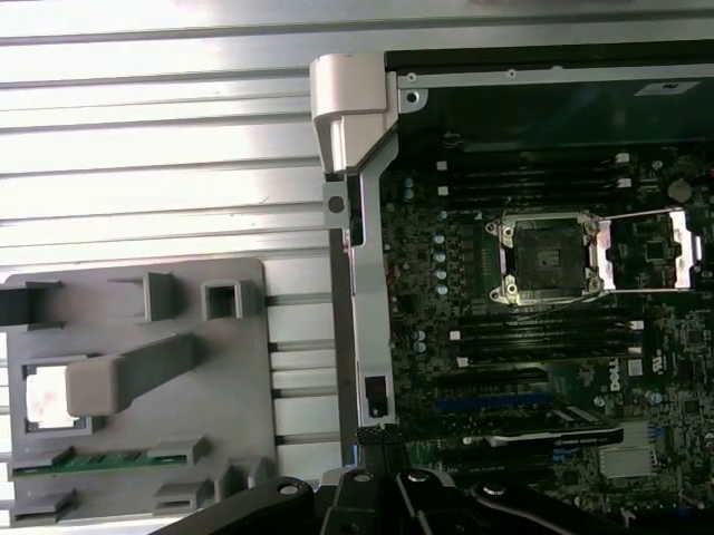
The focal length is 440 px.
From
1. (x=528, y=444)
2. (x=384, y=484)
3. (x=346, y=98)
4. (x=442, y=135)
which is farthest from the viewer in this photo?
(x=442, y=135)

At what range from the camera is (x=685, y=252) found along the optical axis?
1.037 feet

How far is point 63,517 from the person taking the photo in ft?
1.148

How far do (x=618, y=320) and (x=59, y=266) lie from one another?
1.559 feet

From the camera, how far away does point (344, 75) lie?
21.5 centimetres

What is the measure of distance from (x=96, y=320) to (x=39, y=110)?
0.191 m

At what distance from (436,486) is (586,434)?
0.769ft

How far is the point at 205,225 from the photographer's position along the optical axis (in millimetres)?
382

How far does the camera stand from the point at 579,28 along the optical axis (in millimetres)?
394

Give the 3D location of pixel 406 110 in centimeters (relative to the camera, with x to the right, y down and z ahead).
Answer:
(2.5, -7.9, 21.7)

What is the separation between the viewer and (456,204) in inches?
14.31

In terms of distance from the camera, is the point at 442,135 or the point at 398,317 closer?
the point at 442,135

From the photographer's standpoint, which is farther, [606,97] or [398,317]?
[398,317]

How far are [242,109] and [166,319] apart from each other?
0.191 metres

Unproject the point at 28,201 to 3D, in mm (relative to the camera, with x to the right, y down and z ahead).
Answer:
(-283, -62, 380)

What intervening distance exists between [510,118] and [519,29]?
0.164 m

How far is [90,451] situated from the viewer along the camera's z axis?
36.7 centimetres

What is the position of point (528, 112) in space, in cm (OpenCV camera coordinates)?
(10.7, -9.9, 27.2)

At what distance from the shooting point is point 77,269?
0.378m

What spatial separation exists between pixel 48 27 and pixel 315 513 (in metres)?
0.469

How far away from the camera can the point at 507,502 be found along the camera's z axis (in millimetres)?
101

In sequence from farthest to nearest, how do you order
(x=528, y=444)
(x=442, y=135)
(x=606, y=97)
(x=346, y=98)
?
(x=442, y=135) > (x=528, y=444) > (x=606, y=97) > (x=346, y=98)

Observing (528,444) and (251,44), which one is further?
(251,44)
